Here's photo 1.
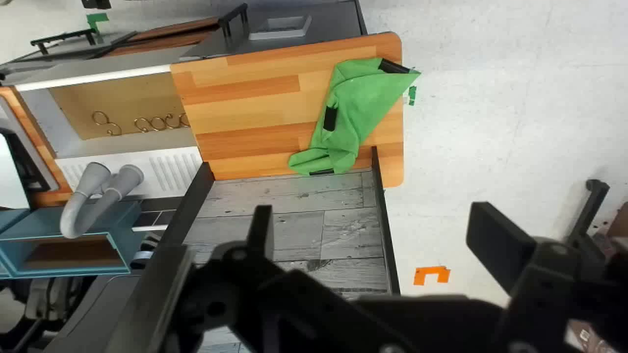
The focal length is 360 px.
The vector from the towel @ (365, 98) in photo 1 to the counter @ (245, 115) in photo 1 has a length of 22.2 centimeters.
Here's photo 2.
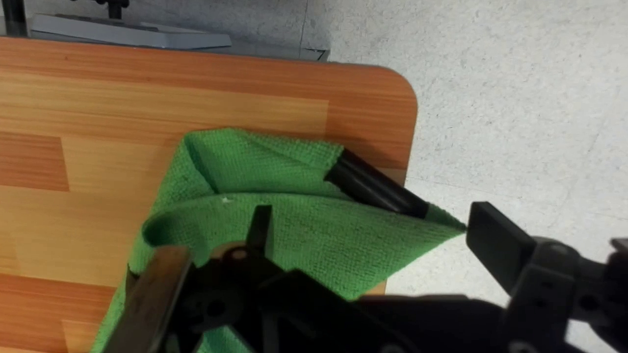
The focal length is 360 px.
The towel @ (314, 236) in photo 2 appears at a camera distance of 16.7 centimeters.
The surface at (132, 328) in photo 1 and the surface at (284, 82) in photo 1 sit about 57.9 centimeters from each other.
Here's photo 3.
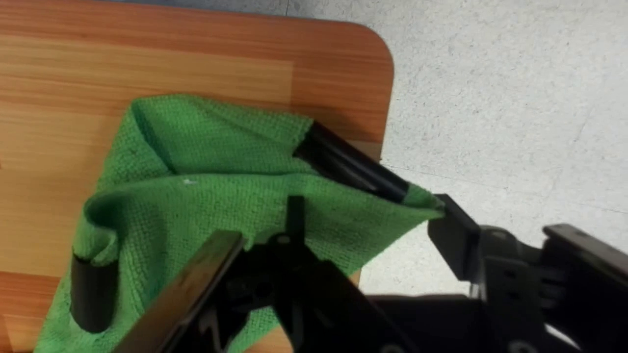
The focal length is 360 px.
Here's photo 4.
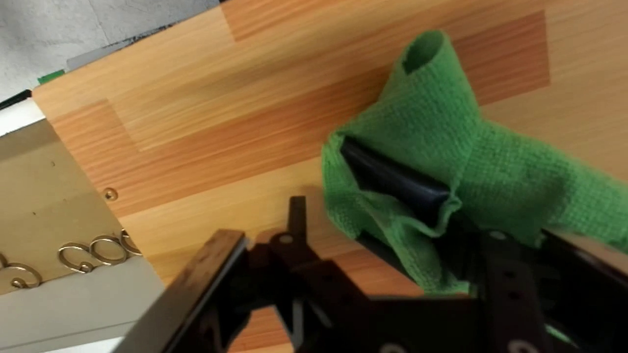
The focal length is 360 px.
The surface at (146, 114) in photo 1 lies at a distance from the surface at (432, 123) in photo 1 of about 85.4 centimeters.
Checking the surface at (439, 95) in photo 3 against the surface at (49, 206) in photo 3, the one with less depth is the surface at (49, 206) in photo 3.
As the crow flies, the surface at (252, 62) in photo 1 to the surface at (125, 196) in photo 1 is 46.5 centimeters.
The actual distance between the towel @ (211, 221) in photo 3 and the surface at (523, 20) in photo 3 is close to 64.0 centimeters.
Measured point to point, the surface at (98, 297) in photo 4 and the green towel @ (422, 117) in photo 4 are 32.0 centimeters apart.
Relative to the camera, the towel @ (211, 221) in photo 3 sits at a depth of 16.0 centimeters.
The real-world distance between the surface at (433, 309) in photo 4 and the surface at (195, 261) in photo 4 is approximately 6.9 centimeters.
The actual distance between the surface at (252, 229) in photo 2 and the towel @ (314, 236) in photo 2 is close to 4.4 centimeters.
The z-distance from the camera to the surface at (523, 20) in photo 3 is 58.8 centimeters.
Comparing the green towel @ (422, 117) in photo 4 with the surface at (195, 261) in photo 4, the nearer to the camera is the surface at (195, 261) in photo 4.
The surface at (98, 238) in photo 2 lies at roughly 20.3 centimeters from the camera.
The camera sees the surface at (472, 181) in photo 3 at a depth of 69.0 centimeters.
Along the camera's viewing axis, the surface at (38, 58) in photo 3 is 15.0 centimeters out.
